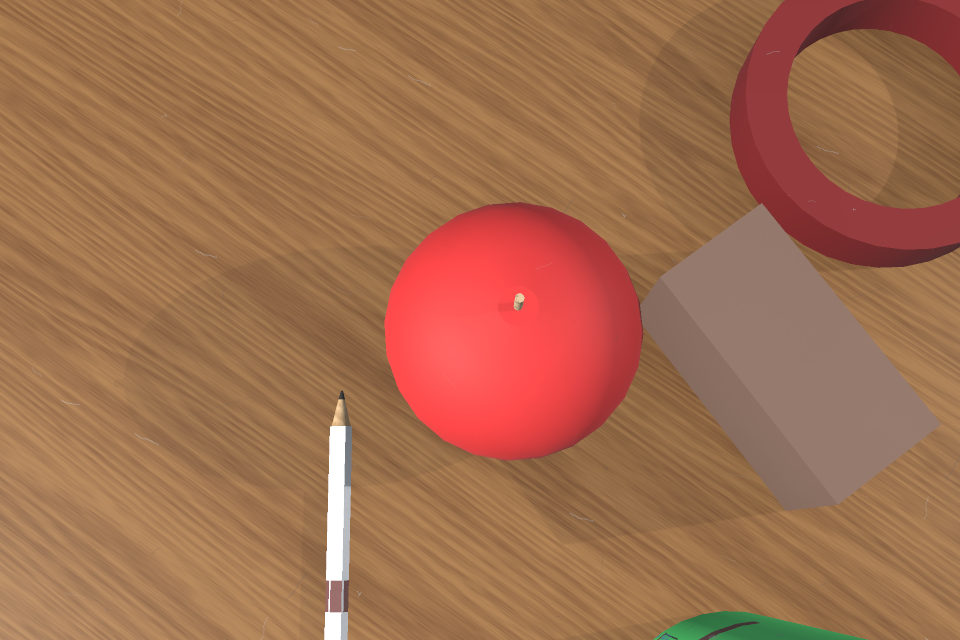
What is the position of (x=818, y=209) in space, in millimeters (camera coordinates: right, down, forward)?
(112, -36, 367)

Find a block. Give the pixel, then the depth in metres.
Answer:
[783,365], 0.326 metres

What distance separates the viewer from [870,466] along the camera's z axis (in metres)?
0.32

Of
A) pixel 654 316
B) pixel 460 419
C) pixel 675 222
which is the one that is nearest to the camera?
pixel 460 419

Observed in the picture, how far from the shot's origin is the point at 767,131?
0.37 metres

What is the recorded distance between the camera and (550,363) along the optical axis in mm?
309

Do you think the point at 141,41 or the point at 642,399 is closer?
the point at 642,399

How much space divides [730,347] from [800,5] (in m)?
0.13

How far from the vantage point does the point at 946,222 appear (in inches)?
14.43

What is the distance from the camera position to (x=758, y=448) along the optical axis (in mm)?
353

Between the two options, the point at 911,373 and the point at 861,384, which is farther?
the point at 911,373

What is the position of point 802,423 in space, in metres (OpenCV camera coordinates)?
(0.094, 0.030, 0.323)

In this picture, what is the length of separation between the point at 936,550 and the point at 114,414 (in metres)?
0.28

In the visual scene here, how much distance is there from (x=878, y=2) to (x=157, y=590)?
1.034ft

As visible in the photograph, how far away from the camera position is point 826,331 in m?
0.33

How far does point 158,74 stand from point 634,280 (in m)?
0.19

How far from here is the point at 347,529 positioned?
364mm

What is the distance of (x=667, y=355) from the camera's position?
1.245ft
